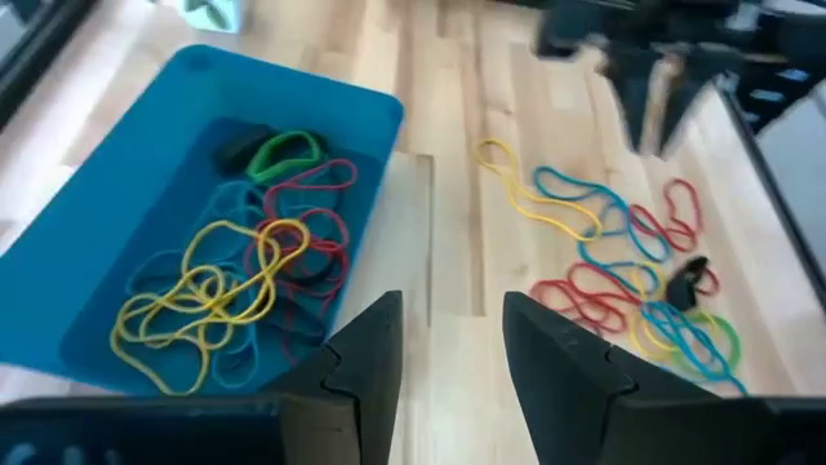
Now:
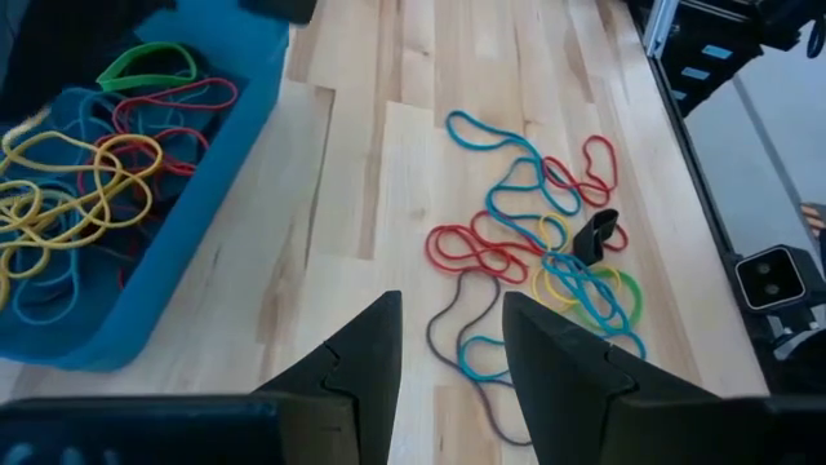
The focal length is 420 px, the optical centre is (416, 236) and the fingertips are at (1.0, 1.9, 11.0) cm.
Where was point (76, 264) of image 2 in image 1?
[255, 334]
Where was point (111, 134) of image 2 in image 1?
[267, 220]
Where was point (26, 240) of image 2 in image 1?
[214, 317]
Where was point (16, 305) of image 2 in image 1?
[214, 372]
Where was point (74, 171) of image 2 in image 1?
[243, 254]
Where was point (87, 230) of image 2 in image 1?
[258, 306]
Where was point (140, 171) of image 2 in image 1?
[291, 251]
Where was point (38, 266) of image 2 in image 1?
[226, 338]
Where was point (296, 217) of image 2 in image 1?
[415, 281]
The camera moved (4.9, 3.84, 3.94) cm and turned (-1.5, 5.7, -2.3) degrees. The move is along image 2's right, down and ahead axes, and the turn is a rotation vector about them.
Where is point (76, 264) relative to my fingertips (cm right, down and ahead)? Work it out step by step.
In image 1: (255, 334)
Lens distortion: small
With the camera's turn undone = (255, 334) rotated by (1.5, -5.7, 2.3) degrees = (202, 319)
Parallax in x = 202 - 76 = 126 px
Pixels from centre = 202 - 416 = -214 px
Depth = (focal length * move right - pixels from centre * move ahead) / parallax = (420 * 4.9 - (-214) * 3.94) / 126 = (2058 - (-843.16)) / 126 = 2901.16 / 126 = 23.0 cm
Right of the camera ≈ -18.9 cm
Down from the camera ≈ 1.5 cm
From the fingertips = (right, down, depth) - fingertips = (-18.9, 1.5, 23.0) - (1.0, 1.9, 11.0) = (-19.9, -0.4, 12.0) cm
Between the fingers? no
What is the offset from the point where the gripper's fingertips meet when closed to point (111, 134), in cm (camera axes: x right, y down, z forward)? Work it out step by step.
In image 1: (267, 220)
Lens distortion: small
With the camera's turn undone = (267, 220) rotated by (1.5, -5.7, 2.3) degrees = (219, 201)
Parallax in x = 219 - 111 = 108 px
Pixels from centre = 219 - 416 = -197 px
Depth = (focal length * move right - pixels from centre * move ahead) / parallax = (420 * 4.9 - (-197) * 3.94) / 108 = (2058 - (-776.18)) / 108 = 2834.18 / 108 = 26.2 cm
Right of the camera ≈ -19.3 cm
Down from the camera ≈ -6.5 cm
From the fingertips = (right, down, depth) - fingertips = (-19.3, -6.5, 26.2) - (1.0, 1.9, 11.0) = (-20.3, -8.4, 15.2) cm
Between the fingers? no
